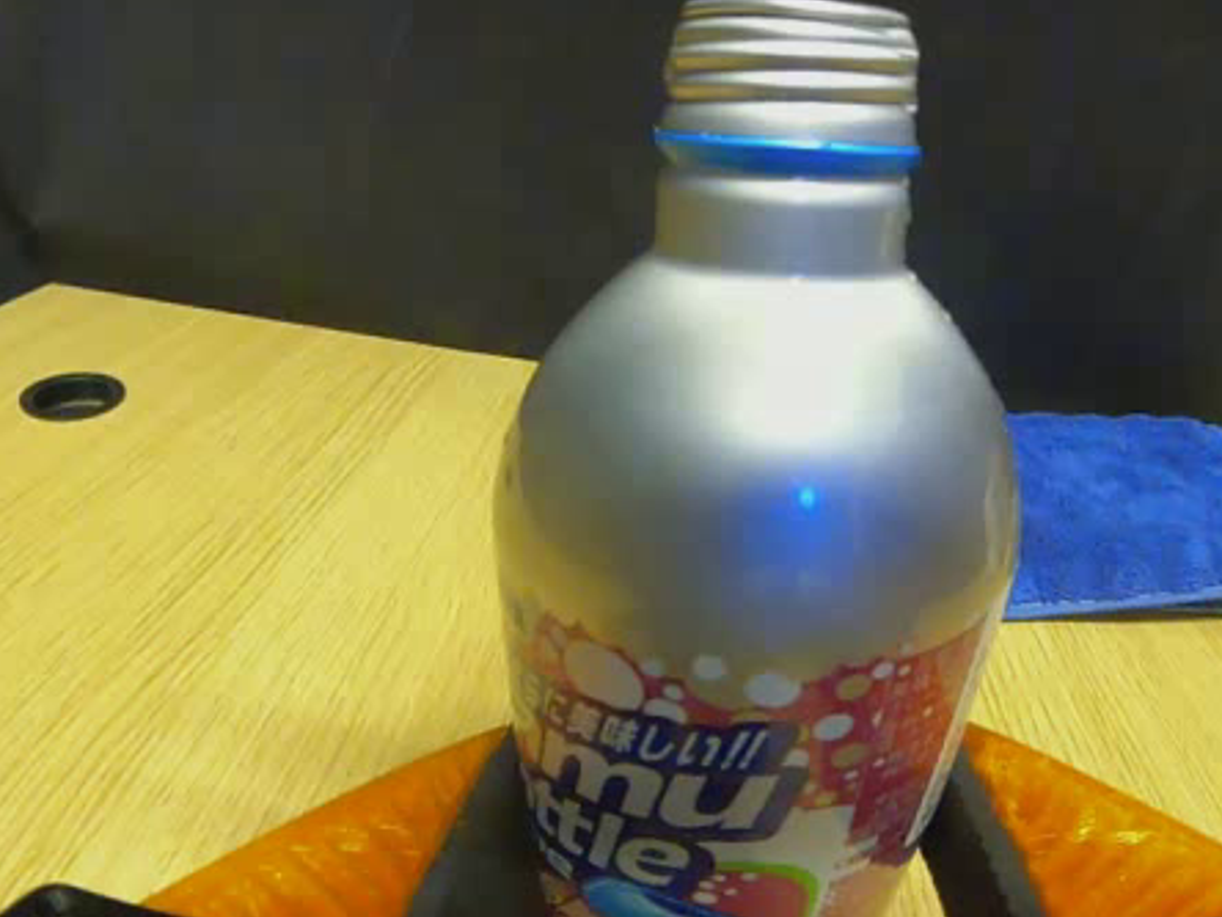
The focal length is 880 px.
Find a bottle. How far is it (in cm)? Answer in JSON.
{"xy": [752, 505], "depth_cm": 7.9}
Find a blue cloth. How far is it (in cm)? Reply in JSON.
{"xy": [1154, 519], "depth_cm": 33.3}
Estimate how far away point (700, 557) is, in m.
0.08
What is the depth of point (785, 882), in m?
0.10
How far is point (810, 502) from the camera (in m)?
0.08
